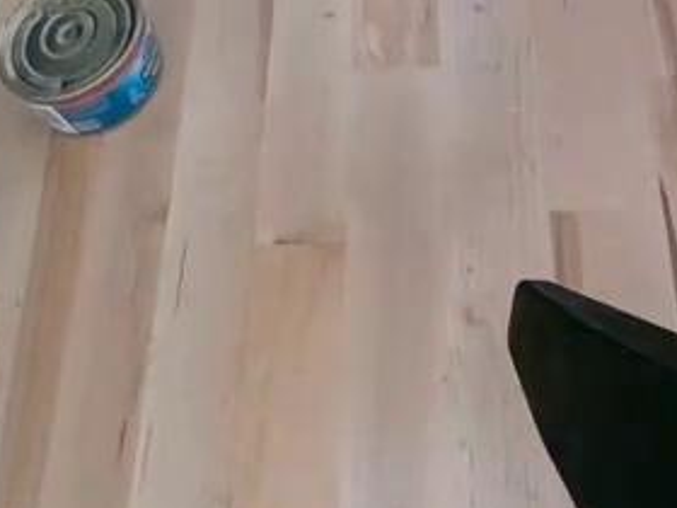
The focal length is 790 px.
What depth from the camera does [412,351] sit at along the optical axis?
347 millimetres

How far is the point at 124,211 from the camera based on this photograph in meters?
0.40

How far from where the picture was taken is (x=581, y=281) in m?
0.35

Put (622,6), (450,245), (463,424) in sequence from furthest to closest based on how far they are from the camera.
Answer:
(622,6)
(450,245)
(463,424)

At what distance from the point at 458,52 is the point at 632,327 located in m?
0.32

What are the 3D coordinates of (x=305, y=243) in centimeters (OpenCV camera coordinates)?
(-1.6, -0.5, 37.3)

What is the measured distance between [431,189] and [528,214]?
0.139ft

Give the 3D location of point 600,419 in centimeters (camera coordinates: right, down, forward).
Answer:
(2.9, 1.8, 9.7)

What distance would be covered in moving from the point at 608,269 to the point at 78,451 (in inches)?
9.52

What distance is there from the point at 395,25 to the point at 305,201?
4.21 inches

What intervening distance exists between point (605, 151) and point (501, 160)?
43 mm

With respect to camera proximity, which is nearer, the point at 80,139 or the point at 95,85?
the point at 95,85

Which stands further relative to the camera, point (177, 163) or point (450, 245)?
point (177, 163)

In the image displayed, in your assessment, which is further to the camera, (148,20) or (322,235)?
(148,20)

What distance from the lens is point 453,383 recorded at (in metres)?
0.34

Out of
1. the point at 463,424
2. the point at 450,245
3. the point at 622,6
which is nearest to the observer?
the point at 463,424

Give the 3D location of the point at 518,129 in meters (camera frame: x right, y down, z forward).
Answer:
(0.080, -0.058, 0.378)

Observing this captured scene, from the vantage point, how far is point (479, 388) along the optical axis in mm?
338

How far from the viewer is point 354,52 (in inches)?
16.05

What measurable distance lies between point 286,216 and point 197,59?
0.11 m

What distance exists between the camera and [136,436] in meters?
0.35

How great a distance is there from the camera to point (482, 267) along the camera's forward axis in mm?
356

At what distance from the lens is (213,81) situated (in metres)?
0.42
